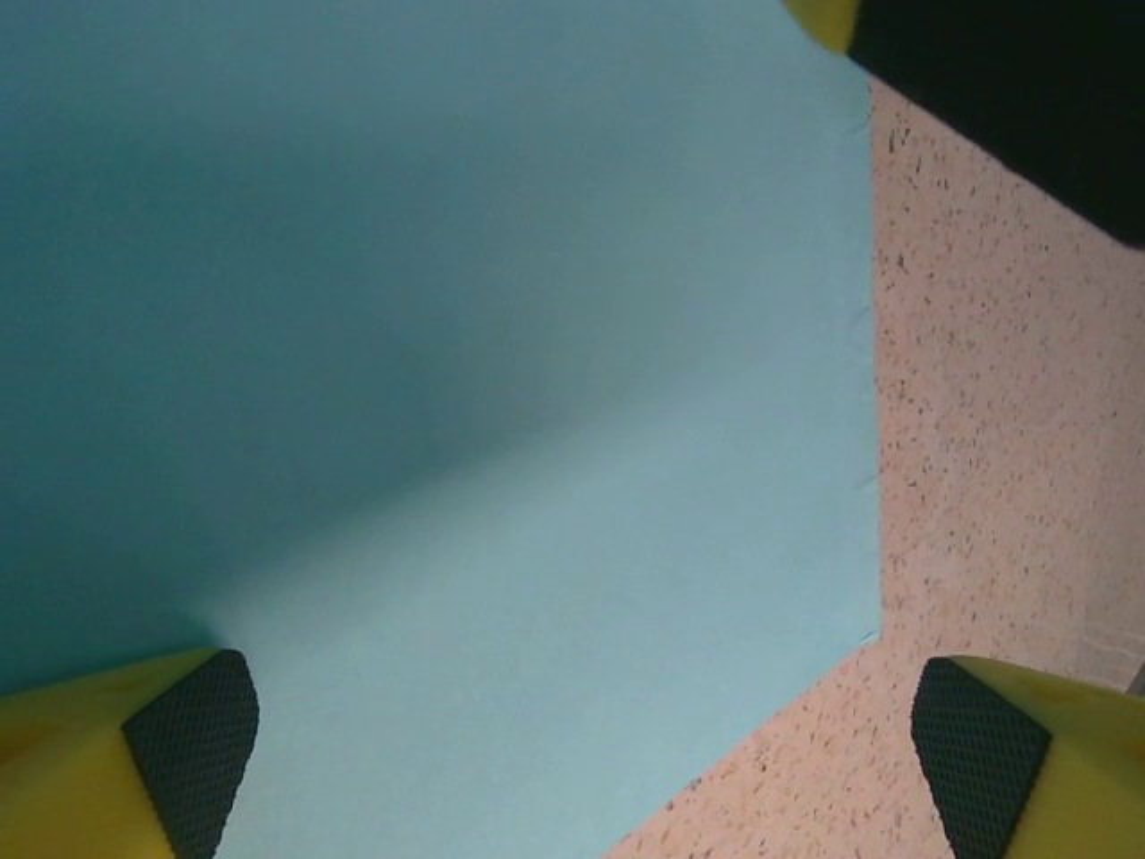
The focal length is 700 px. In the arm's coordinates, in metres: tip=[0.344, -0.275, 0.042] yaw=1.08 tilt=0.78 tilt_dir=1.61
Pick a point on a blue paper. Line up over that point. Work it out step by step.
Blue paper: pixel (435, 330)
Spot straight below the gripper: (461, 616)
Offset right in the image ≈ -0.004 m
Offset up in the image ≈ 0.048 m
Image right, in the arm's axes = (cos(yaw), sin(yaw)) = (cos(1.08), sin(1.08)) = (0.471, 0.882)
Image up, in the arm's axes = (-sin(yaw), cos(yaw)) = (-0.882, 0.471)
Move = offset right · image right + offset up · image up = -0.004 · (0.471, 0.882) + 0.048 · (-0.882, 0.471) = (-0.044, 0.019) m
New position = tip + move = (0.344, -0.275) + (-0.044, 0.019) = (0.300, -0.256) m
Length of the move = √((-0.044)² + 0.019²) = 0.048 m
Lined up before moving (within 0.02 m)? 0.048 ≥ 0.02, so no
